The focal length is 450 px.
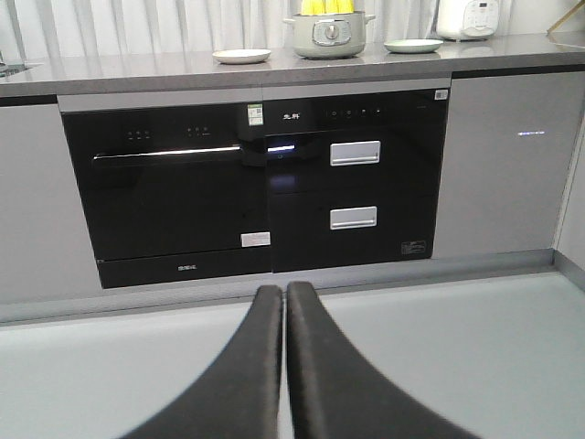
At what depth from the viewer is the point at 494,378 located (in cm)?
127.5

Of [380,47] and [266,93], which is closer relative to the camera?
[266,93]

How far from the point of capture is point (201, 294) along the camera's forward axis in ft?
5.401

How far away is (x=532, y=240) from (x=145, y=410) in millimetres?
1442

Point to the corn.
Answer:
(328, 6)

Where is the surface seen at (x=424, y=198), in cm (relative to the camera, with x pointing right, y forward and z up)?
(49.4, 157.5, 0.5)

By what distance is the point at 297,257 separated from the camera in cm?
162.3

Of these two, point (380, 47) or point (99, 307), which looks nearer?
point (99, 307)

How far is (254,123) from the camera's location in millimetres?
1398

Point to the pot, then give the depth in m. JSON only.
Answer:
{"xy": [330, 37], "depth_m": 1.407}

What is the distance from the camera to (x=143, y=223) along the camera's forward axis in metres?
1.486

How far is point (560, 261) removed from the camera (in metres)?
1.724

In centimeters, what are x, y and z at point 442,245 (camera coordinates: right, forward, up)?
(58.9, 166.5, -16.5)

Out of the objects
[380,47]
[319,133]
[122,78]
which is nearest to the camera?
[122,78]

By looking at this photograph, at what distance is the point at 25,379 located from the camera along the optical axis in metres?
1.347

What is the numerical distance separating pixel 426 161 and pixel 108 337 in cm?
120.7

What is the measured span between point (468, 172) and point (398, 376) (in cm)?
71.3

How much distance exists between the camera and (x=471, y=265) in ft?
5.645

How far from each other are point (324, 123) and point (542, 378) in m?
0.953
